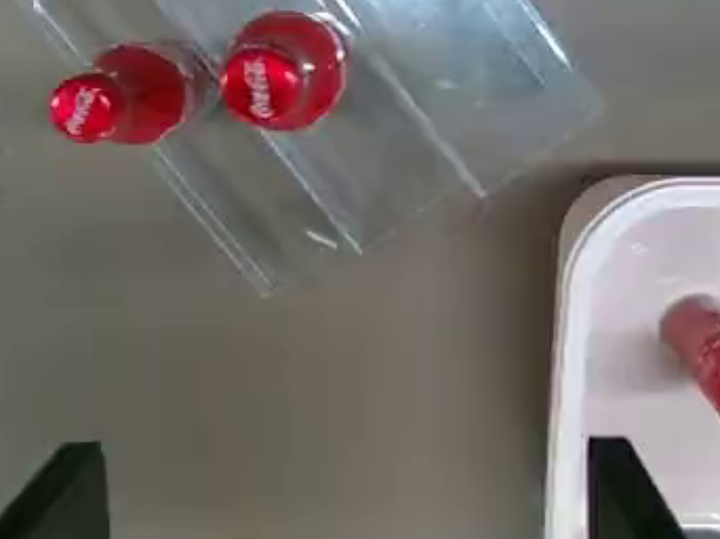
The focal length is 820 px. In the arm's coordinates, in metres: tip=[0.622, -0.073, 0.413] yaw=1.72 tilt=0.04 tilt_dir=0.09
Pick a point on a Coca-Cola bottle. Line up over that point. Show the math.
Coca-Cola bottle: pixel (140, 91)
Going straight down, the gripper lands at: (389, 145)
Offset right in the image ≈ -0.107 m
Offset up in the image ≈ 0.051 m
Image right, in the arm's axes = (cos(yaw), sin(yaw)) = (cos(1.72), sin(1.72)) = (-0.149, 0.989)
Image up, in the arm's axes = (-sin(yaw), cos(yaw)) = (-0.989, -0.149)
Move = offset right * image right + offset up * image up = -0.107 * (-0.149, 0.989) + 0.051 * (-0.989, -0.149) = (-0.034, -0.113) m
New position = tip + move = (0.622, -0.073) + (-0.034, -0.113) = (0.588, -0.186) m
Distance to move = sqrt((-0.034)^2 + (-0.113)^2) = 0.118 m
Lined up already (within 0.02 m)? 0.118 >= 0.02, so no
